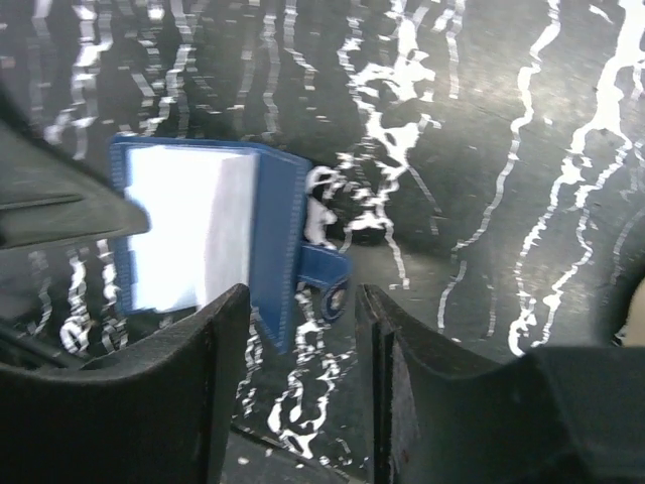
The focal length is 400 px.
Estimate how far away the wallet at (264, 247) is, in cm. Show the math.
True size ≈ 12.2 cm
Edge pixels: (127, 237), (340, 253)
Apparent size = √((340 − 127)² + (253 − 237)²) = 214 px
Distance from the camera = focal length × true size / apparent size = 400 × 12.2 / 214 = 22.8 cm
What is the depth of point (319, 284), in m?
0.247
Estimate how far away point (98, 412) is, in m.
0.048
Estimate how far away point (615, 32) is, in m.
0.180
